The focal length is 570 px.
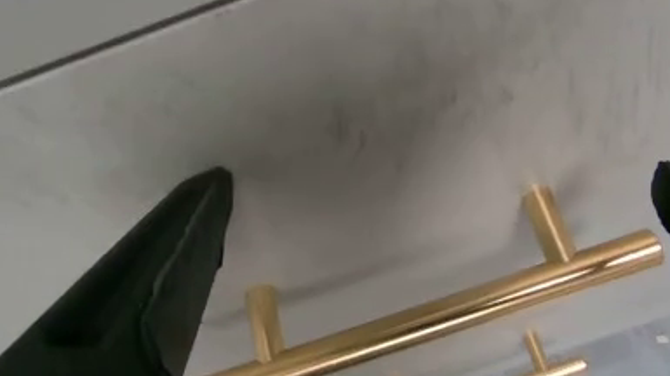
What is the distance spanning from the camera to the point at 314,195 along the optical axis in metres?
0.167

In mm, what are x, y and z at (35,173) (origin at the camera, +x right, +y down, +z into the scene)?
(-68, -3, 138)

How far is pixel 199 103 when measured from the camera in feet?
0.428

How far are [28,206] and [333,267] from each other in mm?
95

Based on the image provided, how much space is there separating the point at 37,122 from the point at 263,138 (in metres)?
0.048

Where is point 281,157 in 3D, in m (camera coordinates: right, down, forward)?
(-0.014, -0.008, 0.150)

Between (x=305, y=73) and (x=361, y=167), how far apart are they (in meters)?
0.040

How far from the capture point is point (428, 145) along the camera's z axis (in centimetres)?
15.9

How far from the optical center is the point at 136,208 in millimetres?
153

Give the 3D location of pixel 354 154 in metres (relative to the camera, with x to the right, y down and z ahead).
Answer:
(0.006, -0.009, 0.155)

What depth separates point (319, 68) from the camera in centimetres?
12.9

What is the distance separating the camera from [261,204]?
16.4cm

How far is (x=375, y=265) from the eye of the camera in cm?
20.7

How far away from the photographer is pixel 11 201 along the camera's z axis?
144 mm

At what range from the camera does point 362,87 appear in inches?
5.35

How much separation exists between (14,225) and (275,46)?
8.3 centimetres
